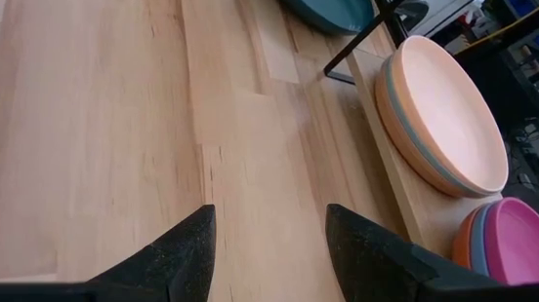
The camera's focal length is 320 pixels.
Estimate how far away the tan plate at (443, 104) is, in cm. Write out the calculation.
Physical span ≈ 17.3 cm
Edge pixels: (402, 44), (500, 190)
Span in the image = sqrt((500 - 402)^2 + (190 - 44)^2) = 176 px
Depth = focal length * physical span / span in the image = 320 * 17.3 / 176 = 31.5 cm
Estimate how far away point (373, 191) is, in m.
0.34
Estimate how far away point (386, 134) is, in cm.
31.2
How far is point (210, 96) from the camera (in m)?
0.28
